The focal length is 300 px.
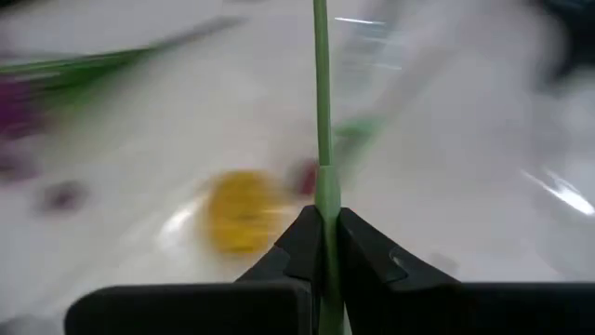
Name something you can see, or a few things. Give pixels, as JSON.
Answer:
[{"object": "thin green stem", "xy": [322, 112]}]

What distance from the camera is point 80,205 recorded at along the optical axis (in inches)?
10.63

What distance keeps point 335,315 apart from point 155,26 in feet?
1.240

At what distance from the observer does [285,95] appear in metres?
0.372

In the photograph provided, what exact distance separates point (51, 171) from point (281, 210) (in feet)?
0.711

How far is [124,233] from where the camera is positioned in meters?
0.274

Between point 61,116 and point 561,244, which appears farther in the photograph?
point 561,244

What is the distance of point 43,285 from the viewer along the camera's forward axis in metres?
0.245

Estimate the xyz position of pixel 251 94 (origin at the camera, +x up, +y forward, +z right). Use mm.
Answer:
(90, 359, -58)

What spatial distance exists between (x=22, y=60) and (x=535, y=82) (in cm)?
72.9

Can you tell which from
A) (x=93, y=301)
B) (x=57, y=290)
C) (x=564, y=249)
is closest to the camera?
(x=93, y=301)

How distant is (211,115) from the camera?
0.335 metres

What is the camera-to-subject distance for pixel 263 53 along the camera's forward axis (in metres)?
0.382

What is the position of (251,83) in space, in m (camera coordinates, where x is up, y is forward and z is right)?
(0.105, 0.363, -0.059)

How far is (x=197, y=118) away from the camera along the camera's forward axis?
0.329 meters

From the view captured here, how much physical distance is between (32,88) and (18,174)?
7.6cm

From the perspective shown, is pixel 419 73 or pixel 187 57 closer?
pixel 187 57

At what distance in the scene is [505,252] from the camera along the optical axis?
39.4 centimetres
